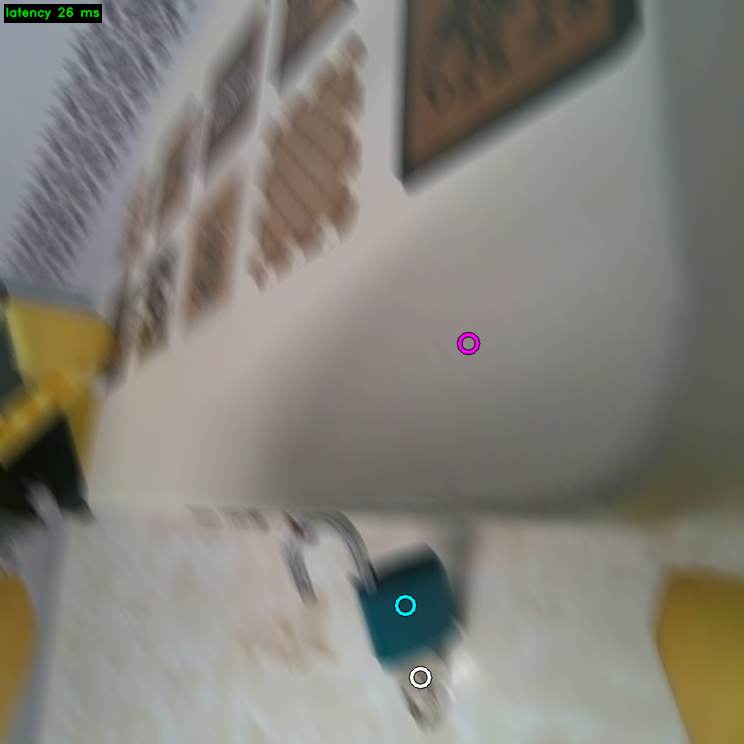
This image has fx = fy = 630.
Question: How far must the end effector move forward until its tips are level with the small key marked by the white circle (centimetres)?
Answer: 6.0 centimetres

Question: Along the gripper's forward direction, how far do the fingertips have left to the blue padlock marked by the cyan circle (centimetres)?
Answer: 5.4 centimetres

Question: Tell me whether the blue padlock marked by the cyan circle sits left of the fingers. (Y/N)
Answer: N

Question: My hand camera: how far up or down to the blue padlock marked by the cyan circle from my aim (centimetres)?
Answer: 5.7 centimetres down

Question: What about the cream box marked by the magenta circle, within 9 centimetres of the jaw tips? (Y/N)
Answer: Y

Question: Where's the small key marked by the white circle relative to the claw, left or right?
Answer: right

